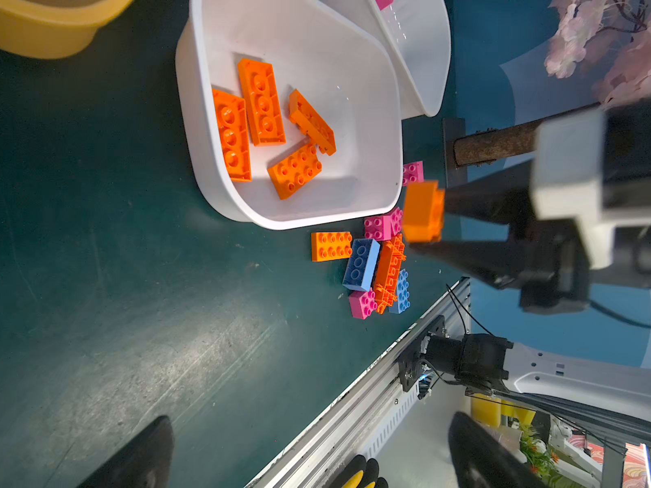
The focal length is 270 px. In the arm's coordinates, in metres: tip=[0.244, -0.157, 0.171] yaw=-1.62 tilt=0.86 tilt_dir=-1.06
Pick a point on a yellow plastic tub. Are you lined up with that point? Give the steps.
Yellow plastic tub: pixel (48, 29)
Spot straight below the gripper: (160, 333)
Offset right in the image ≈ -0.057 m
Offset up in the image ≈ 0.151 m
Image right, in the arm's axes = (cos(yaw), sin(yaw)) = (cos(-1.62), sin(-1.62)) = (-0.049, -0.999)
Image up, in the arm's axes = (-sin(yaw), cos(yaw)) = (0.999, -0.049)
Move = offset right × image right + offset up × image up = -0.057 × (-0.049, -0.999) + 0.151 × (0.999, -0.049) = (0.154, 0.050) m
New position = tip + move = (0.244, -0.157) + (0.154, 0.050) = (0.398, -0.107) m
Length of the move = √(0.154² + 0.050²) = 0.162 m
Lined up (within 0.02 m)? 0.162 ≥ 0.02, so no
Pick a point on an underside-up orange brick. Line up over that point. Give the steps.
Underside-up orange brick: pixel (422, 212)
Spot straight below the gripper: (160, 333)
Offset right in the image ≈ 0.121 m
Offset up in the image ≈ 0.081 m
Image right, in the arm's axes = (cos(yaw), sin(yaw)) = (cos(-1.62), sin(-1.62)) = (-0.049, -0.999)
Image up, in the arm's axes = (-sin(yaw), cos(yaw)) = (0.999, -0.049)
Move = offset right × image right + offset up × image up = 0.121 × (-0.049, -0.999) + 0.081 × (0.999, -0.049) = (0.075, -0.125) m
New position = tip + move = (0.244, -0.157) + (0.075, -0.125) = (0.319, -0.282) m
Length of the move = √(0.075² + (-0.125)²) = 0.146 m
Lined up already (within 0.02 m)? 0.146 ≥ 0.02, so no
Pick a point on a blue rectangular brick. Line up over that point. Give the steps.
Blue rectangular brick: pixel (365, 249)
Spot straight below the gripper: (160, 333)
Offset right in the image ≈ 0.243 m
Offset up in the image ≈ 0.060 m
Image right, in the arm's axes = (cos(yaw), sin(yaw)) = (cos(-1.62), sin(-1.62)) = (-0.049, -0.999)
Image up, in the arm's axes = (-sin(yaw), cos(yaw)) = (0.999, -0.049)
Move = offset right × image right + offset up × image up = 0.243 × (-0.049, -0.999) + 0.060 × (0.999, -0.049) = (0.048, -0.246) m
New position = tip + move = (0.244, -0.157) + (0.048, -0.246) = (0.292, -0.403) m
Length of the move = √(0.048² + (-0.246)²) = 0.251 m
Lined up already (within 0.02 m)? 0.251 ≥ 0.02, so no
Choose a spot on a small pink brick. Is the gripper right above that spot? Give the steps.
Small pink brick: pixel (411, 170)
Spot straight below the gripper: (160, 333)
Offset right in the image ≈ 0.371 m
Offset up in the image ≈ 0.181 m
Image right, in the arm's axes = (cos(yaw), sin(yaw)) = (cos(-1.62), sin(-1.62)) = (-0.049, -0.999)
Image up, in the arm's axes = (-sin(yaw), cos(yaw)) = (0.999, -0.049)
Move = offset right × image right + offset up × image up = 0.371 × (-0.049, -0.999) + 0.181 × (0.999, -0.049) = (0.163, -0.379) m
New position = tip + move = (0.244, -0.157) + (0.163, -0.379) = (0.407, -0.536) m
Length of the move = √(0.163² + (-0.379)²) = 0.413 m
Lined up (within 0.02 m)? 0.413 ≥ 0.02, so no
